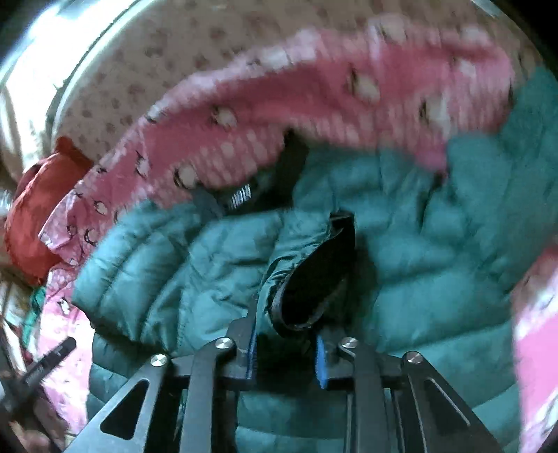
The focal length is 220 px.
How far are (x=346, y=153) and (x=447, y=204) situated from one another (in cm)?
13.6

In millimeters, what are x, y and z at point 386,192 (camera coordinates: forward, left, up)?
(196, -107, 55)

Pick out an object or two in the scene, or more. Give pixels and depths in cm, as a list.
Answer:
- green puffer jacket (419, 278): 12.7 cm

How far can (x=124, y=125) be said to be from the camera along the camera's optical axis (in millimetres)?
296

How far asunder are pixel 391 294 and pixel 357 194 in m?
0.117

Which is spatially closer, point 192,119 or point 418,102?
point 418,102

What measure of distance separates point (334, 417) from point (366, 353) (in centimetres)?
6.0

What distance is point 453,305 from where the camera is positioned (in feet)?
0.337

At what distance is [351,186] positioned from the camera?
21.2 cm

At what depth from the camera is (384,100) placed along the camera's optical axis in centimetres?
20.1

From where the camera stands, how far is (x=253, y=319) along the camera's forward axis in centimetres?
9.6

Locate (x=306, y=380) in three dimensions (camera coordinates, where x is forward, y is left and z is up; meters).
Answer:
(0.112, -0.015, -0.080)

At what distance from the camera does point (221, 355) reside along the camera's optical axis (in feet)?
0.234

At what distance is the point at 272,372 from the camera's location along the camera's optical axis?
12.1 centimetres

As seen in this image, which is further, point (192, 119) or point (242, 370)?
point (192, 119)

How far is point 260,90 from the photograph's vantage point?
8.39 inches

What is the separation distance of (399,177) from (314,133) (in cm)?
11.7

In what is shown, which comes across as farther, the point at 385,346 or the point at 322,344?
the point at 385,346
